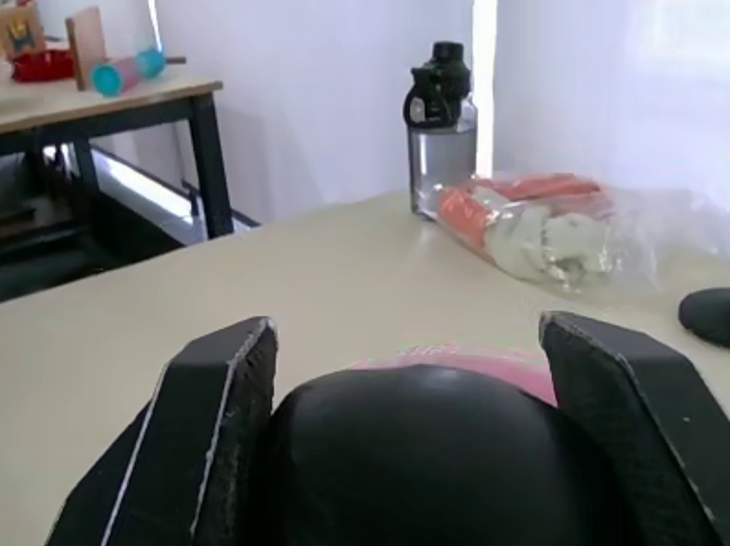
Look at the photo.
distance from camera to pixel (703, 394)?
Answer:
Roughly 6.9 centimetres from the viewpoint.
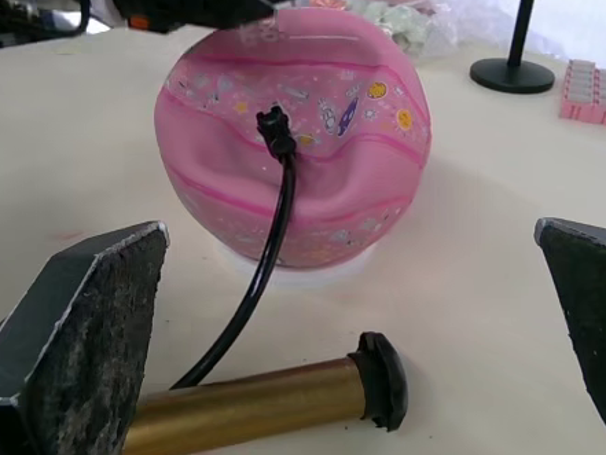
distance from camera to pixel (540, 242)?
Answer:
Roughly 10.2 centimetres from the viewpoint.
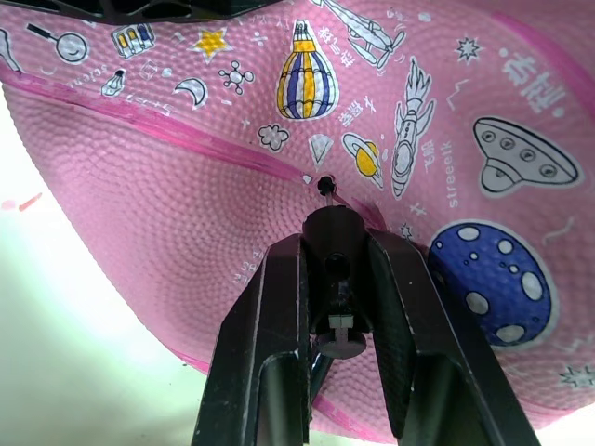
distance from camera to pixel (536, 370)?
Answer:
Roughly 6.9 centimetres from the viewpoint.
